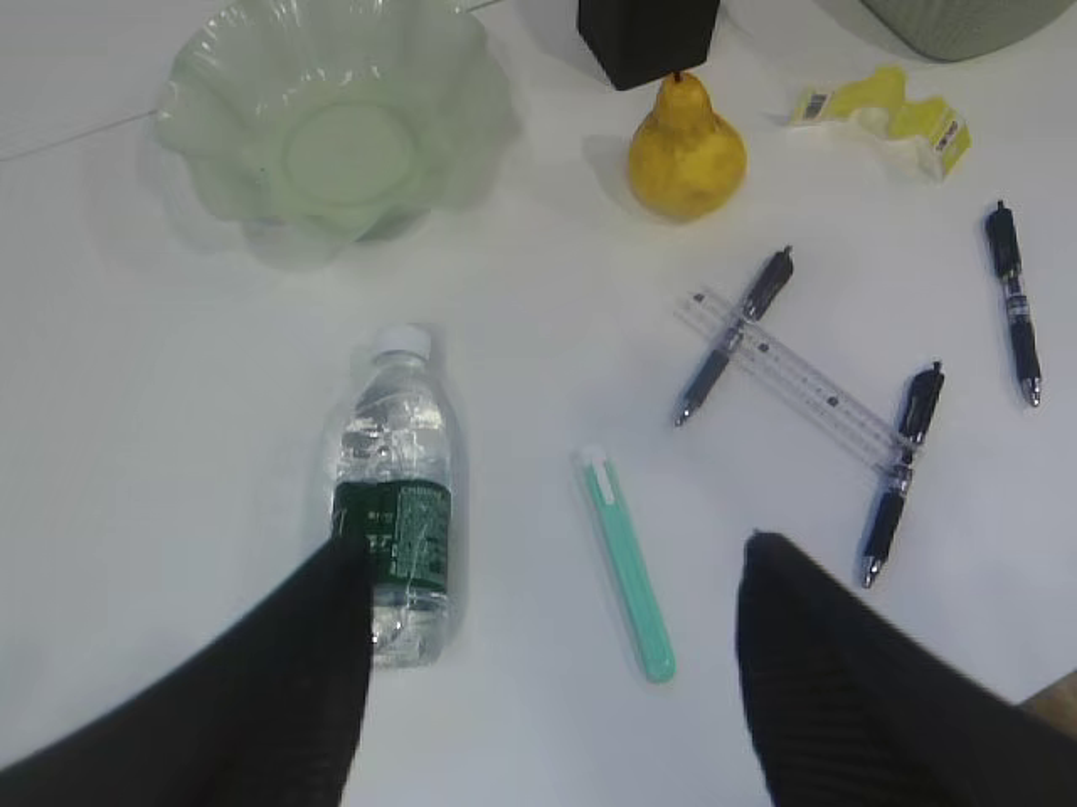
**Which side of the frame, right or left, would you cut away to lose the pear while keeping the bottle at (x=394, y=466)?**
right

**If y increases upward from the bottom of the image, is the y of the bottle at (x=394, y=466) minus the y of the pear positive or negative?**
negative

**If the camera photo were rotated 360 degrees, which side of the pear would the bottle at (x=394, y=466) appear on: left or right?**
left

